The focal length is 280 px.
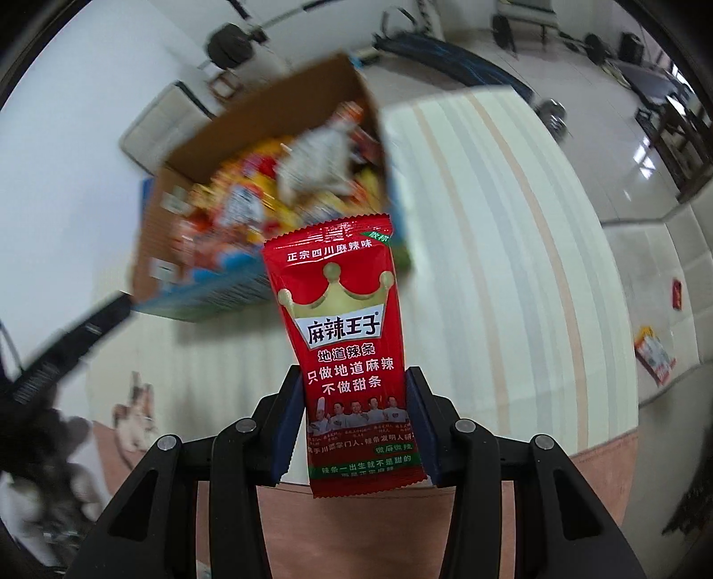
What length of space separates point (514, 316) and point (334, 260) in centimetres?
19.8

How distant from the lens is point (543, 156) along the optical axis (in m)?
0.236

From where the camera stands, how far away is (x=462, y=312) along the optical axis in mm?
243

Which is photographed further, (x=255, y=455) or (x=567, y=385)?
(x=567, y=385)

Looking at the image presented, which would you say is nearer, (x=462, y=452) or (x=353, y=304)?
(x=462, y=452)

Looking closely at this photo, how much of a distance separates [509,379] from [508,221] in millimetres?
155

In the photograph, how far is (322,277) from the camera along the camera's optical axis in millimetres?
105

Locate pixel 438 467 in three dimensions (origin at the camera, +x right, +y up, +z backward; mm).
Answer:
(22, -44, -61)

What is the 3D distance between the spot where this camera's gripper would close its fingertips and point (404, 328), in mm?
138

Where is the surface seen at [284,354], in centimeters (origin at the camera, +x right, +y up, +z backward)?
(-7.9, -5.8, -29.7)

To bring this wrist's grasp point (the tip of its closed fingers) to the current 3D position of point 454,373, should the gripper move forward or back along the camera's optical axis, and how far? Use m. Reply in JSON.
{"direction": "forward", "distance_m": 0.106}

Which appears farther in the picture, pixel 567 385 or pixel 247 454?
pixel 567 385

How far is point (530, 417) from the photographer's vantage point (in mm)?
201

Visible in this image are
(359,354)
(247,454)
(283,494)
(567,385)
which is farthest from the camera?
(283,494)

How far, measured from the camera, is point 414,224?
279 mm

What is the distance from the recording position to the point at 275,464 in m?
0.064

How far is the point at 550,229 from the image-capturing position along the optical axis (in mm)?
224

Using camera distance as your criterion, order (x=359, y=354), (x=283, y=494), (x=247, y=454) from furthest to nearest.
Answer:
1. (x=283, y=494)
2. (x=359, y=354)
3. (x=247, y=454)

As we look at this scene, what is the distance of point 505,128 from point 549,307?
229mm

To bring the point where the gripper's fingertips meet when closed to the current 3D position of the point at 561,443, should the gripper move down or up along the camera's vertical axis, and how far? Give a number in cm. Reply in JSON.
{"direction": "down", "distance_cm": 10.0}

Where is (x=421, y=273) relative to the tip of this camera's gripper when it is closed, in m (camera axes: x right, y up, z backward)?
(0.063, 0.065, -0.135)

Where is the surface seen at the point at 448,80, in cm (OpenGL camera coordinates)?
(52.7, 125.9, -111.8)

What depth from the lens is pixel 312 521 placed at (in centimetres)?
24.8

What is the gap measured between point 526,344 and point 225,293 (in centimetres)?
31.0

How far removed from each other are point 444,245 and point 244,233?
0.742 ft

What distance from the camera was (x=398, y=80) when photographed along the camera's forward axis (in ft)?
4.038

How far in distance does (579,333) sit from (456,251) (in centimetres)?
15.1
